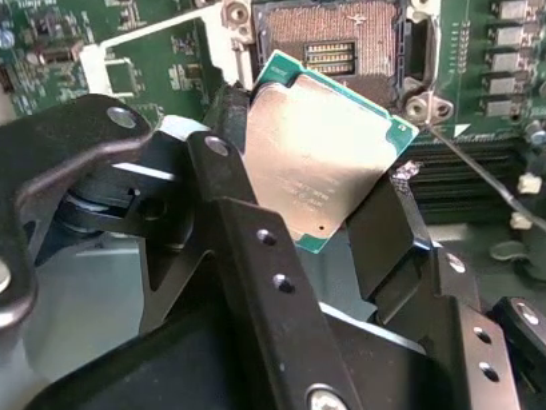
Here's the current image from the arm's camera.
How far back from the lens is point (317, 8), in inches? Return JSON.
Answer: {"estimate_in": 7.9}
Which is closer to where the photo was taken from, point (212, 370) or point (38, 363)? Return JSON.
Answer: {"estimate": "point (212, 370)"}
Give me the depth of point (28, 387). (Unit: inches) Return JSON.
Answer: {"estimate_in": 2.4}
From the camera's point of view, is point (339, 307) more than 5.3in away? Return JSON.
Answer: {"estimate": true}
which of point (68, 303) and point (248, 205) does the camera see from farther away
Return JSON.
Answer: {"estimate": "point (68, 303)"}
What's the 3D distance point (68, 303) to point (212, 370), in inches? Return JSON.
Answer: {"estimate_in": 8.0}
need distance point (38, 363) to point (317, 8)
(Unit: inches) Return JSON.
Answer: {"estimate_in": 7.3}
